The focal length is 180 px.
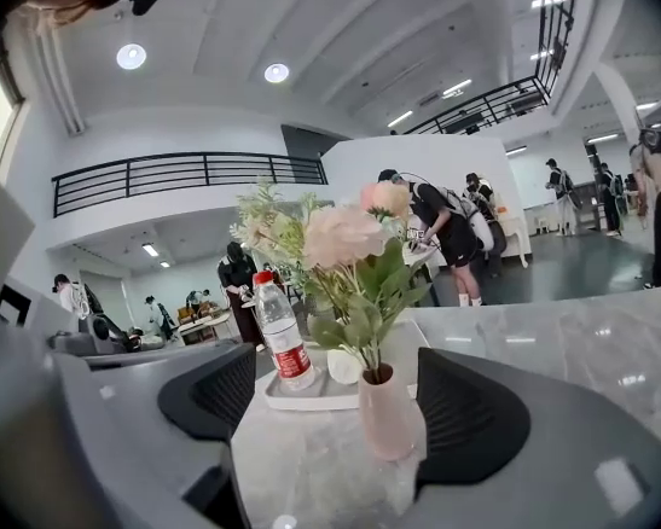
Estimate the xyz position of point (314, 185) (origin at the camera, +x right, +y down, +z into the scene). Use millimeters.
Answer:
(-393, -1954, 4289)

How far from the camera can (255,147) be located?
12.188 ft

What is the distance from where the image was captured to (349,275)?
143mm

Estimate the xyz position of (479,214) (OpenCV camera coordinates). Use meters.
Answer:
(1.265, -0.430, 1.266)

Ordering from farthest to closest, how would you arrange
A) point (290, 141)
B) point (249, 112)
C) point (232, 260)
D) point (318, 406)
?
point (290, 141), point (249, 112), point (232, 260), point (318, 406)

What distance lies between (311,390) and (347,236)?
287 millimetres

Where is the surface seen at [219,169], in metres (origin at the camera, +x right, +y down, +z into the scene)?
(-2.262, -1.919, 3.148)

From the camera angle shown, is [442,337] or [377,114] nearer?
[442,337]

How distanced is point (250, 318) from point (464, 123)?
5.932 meters

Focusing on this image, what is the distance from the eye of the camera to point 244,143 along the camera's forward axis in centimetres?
355.5

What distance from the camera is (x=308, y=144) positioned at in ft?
16.052

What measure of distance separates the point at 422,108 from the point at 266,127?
20.241ft

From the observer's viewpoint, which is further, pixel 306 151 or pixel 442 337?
pixel 306 151

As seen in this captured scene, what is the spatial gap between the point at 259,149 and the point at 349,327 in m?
4.897

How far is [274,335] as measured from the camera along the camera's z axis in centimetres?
27.7

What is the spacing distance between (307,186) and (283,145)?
1.398m

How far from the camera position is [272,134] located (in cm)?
400.4

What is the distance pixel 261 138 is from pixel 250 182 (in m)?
1.378

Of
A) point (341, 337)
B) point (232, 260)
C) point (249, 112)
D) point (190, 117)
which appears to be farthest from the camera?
point (249, 112)

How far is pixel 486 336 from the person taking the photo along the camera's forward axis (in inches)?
11.16

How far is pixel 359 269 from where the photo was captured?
0.141 m

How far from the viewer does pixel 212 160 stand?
3069 mm

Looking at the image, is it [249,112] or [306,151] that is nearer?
[249,112]
